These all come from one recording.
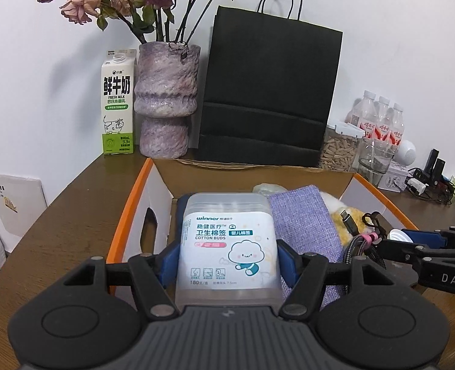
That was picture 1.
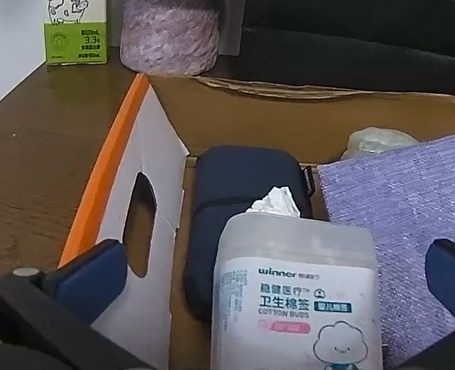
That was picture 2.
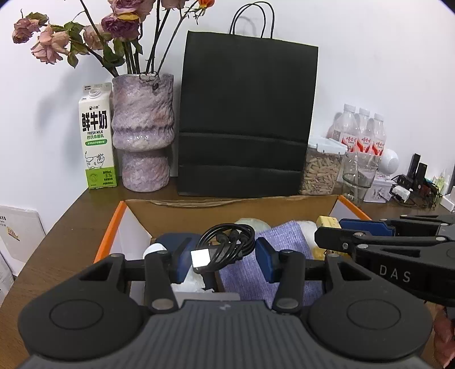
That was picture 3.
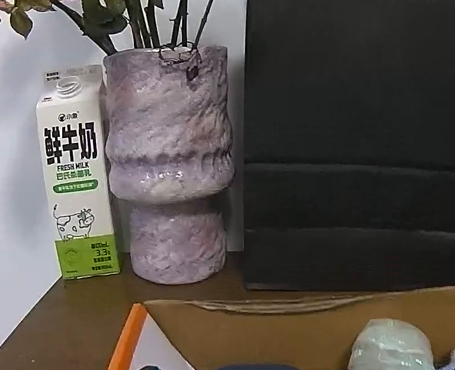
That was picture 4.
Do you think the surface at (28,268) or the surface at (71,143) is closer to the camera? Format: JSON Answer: {"value": "surface at (71,143)"}
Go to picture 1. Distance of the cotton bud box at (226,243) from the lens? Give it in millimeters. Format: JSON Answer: {"value_mm": 128}
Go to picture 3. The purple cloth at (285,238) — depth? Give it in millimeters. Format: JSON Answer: {"value_mm": 214}
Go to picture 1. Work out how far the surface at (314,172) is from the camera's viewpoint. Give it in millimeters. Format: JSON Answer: {"value_mm": 332}
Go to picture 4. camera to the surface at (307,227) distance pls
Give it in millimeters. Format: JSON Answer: {"value_mm": 424}
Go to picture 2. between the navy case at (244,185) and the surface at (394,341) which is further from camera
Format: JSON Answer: {"value": "navy case at (244,185)"}
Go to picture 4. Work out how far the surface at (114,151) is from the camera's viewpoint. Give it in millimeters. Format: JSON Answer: {"value_mm": 431}
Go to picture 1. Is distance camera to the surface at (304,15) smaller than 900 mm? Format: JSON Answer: {"value": true}
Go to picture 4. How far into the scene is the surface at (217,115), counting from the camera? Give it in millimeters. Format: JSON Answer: {"value_mm": 434}
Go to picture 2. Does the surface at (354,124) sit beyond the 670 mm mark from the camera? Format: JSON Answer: {"value": false}
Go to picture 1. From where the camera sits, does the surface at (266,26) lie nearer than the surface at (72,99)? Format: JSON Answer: {"value": true}
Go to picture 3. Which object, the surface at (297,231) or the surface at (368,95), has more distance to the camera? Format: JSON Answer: {"value": "surface at (368,95)"}
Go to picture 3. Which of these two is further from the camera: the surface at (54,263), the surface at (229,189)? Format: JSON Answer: {"value": "surface at (229,189)"}
